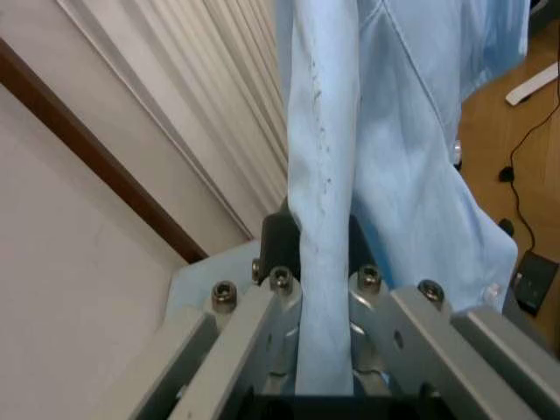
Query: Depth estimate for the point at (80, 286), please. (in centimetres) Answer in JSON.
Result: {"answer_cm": 54.6}
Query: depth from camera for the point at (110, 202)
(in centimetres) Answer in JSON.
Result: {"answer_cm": 69.5}
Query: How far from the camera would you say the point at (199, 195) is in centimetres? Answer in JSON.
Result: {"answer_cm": 119.9}
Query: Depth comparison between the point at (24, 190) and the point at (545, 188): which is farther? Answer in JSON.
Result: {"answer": "point at (545, 188)"}
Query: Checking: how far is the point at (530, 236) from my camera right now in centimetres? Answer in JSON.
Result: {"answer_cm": 103.9}
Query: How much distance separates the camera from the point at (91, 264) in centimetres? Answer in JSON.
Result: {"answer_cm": 58.4}
